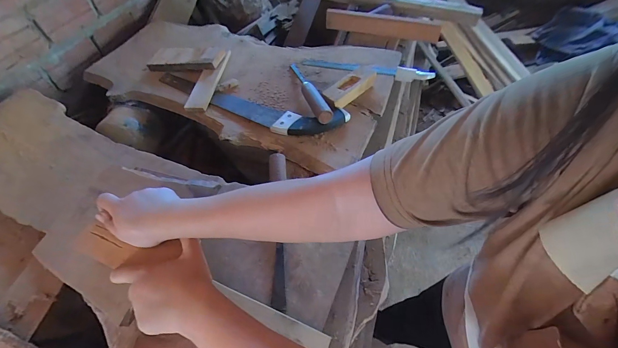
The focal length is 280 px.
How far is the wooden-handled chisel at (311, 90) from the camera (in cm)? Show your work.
Endpoints: (292, 63), (328, 122)
Real size: about 16.0 cm
Size in the image = sqrt((328 - 292)^2 + (122 - 63)^2) = 69 px
Distance from the camera = focal length * real size / size in the image = 280 * 16.0 / 69 = 64.9 cm
